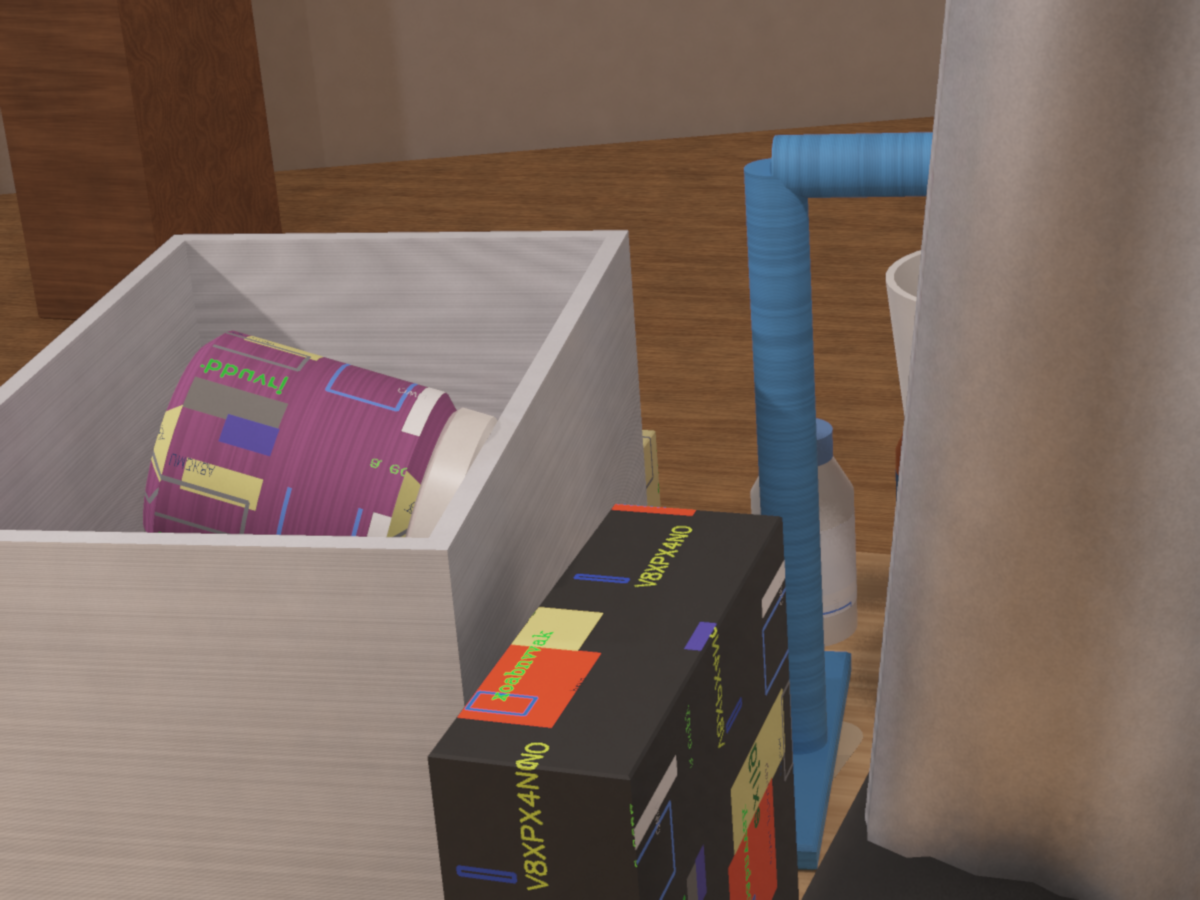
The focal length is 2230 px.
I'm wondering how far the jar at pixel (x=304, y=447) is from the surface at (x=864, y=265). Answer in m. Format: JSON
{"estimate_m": 2.81}
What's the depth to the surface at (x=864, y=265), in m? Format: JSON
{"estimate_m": 3.47}
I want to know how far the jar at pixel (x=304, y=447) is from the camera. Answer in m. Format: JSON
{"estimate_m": 0.71}
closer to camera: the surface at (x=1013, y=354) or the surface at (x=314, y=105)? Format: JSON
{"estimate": "surface at (x=1013, y=354)"}
